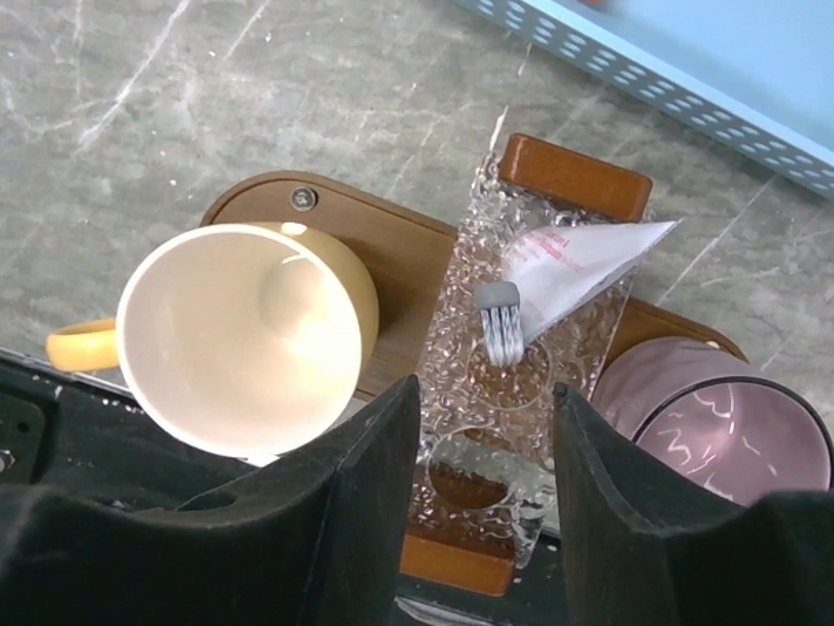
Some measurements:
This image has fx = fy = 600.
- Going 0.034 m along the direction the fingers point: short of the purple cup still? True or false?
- true
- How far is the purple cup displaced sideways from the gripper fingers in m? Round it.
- 0.13 m to the right
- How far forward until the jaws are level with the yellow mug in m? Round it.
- 0.08 m
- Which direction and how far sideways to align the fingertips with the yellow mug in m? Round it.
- 0.11 m to the left
